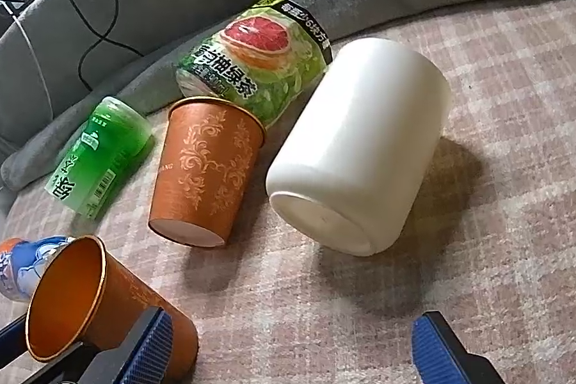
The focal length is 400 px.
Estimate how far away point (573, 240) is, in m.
0.15
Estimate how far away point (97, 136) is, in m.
0.34
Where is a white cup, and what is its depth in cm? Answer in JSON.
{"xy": [345, 176], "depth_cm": 16.2}
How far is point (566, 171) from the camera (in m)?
0.17
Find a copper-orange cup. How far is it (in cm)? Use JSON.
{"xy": [214, 138], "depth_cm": 24.1}
